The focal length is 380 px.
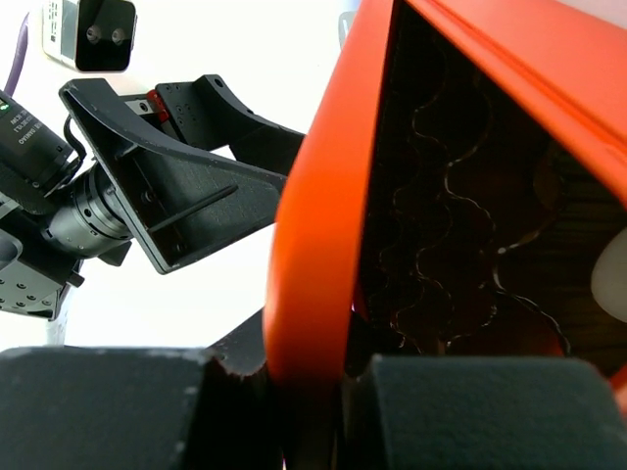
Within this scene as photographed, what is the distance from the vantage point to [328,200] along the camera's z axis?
2.58 inches

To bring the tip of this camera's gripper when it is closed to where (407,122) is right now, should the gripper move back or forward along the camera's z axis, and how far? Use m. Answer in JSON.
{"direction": "forward", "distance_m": 0.037}

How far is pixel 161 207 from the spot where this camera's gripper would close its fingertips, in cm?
9.6

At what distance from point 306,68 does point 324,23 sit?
0.208ft

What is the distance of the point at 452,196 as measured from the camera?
13.2cm

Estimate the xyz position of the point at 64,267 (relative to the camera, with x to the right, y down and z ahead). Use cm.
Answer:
(-18.7, 2.5, 28.3)

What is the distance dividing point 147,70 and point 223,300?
18.10 inches

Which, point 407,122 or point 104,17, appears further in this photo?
point 104,17

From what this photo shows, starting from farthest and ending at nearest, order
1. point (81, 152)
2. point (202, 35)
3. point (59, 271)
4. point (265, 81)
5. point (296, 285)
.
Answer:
1. point (265, 81)
2. point (202, 35)
3. point (59, 271)
4. point (81, 152)
5. point (296, 285)

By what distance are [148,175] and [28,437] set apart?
0.595 feet

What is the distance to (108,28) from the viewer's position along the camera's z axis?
219 millimetres

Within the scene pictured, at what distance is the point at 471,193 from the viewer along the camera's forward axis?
0.422ft

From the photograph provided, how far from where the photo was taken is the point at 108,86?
0.19 m

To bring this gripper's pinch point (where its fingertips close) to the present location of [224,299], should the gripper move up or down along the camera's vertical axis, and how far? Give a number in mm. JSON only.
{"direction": "down", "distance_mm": 118}

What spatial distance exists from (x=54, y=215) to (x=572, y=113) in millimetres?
299

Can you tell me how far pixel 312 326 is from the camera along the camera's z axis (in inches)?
2.39

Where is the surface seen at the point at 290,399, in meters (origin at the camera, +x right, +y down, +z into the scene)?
(-0.004, 0.028, 0.066)

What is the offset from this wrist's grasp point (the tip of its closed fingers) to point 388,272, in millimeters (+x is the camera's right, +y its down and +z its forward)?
(45, 4, 72)

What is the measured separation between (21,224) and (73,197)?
1.98 inches

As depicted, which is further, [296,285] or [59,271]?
[59,271]

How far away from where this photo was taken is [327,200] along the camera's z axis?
6.5cm

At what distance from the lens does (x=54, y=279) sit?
0.28 metres

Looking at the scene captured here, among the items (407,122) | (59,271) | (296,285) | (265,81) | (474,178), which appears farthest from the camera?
(265,81)

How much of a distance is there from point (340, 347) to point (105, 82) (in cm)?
19.5

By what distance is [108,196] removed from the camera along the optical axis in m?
0.24

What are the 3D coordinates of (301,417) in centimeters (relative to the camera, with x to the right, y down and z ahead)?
(-0.2, 3.3, 6.9)

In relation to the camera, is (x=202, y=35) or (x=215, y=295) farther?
(x=215, y=295)
